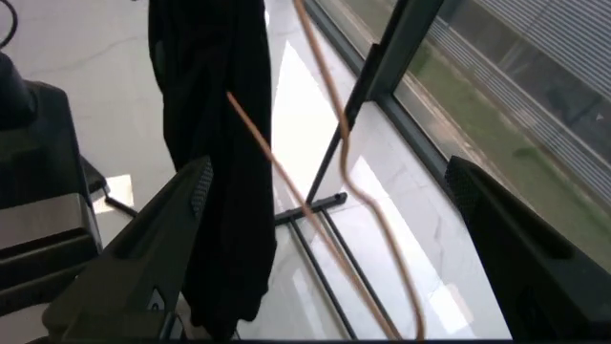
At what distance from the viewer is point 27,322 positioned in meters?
0.284

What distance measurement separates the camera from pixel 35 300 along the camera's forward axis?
305 mm
